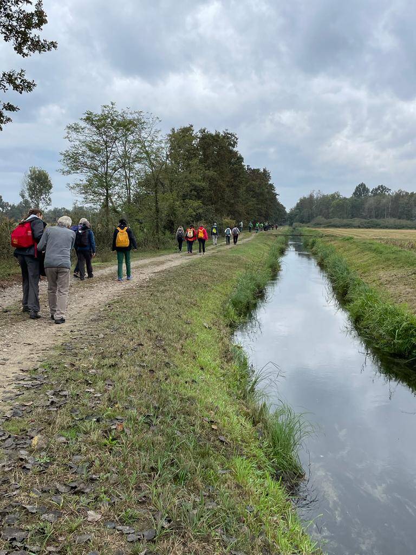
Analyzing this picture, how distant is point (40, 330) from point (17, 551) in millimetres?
4964

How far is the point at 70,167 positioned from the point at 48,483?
24469 mm

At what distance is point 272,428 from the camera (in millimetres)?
5246

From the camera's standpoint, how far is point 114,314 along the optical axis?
8.42 metres

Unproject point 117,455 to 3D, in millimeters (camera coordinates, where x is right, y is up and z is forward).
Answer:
(-901, -1768, 3549)

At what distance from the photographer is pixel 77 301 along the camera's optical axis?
953cm

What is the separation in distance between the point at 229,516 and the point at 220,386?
298 cm

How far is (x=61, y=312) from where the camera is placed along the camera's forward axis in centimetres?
746

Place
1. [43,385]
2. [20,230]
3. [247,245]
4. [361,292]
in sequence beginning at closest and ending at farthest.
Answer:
[43,385] → [20,230] → [361,292] → [247,245]

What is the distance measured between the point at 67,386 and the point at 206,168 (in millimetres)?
37471

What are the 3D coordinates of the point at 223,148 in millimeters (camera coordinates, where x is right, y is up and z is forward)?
(1811, 15092, 41906)

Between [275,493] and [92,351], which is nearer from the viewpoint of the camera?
[275,493]

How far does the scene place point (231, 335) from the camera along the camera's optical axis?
33.2 feet

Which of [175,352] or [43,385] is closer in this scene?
[43,385]

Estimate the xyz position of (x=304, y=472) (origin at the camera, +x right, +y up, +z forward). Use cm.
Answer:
(130, -262, 480)

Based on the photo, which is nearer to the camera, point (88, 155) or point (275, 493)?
point (275, 493)

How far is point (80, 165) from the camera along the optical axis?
2447cm

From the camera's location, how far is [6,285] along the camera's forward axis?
11.4m

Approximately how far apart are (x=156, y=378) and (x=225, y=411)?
44.8 inches

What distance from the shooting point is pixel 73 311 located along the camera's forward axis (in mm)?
8500

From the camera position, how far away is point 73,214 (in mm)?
21969

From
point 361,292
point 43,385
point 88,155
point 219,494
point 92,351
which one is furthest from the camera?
point 88,155

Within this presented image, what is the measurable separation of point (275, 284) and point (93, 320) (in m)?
12.6
